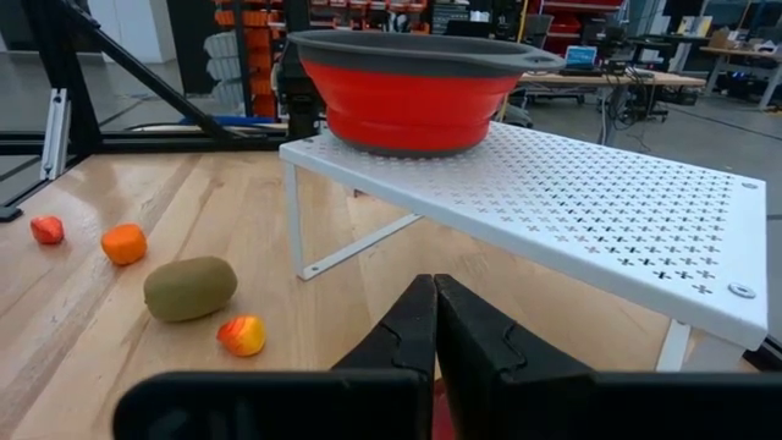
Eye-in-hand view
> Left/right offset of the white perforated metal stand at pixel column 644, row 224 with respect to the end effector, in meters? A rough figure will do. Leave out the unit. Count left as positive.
-0.13
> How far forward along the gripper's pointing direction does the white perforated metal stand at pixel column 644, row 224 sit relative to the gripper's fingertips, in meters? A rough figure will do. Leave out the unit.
0.12
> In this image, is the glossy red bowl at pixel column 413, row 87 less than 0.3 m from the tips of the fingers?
yes
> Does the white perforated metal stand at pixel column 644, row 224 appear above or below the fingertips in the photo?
above
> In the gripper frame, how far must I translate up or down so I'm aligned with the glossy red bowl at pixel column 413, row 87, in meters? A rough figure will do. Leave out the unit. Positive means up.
0.05
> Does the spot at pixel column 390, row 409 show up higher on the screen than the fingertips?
no
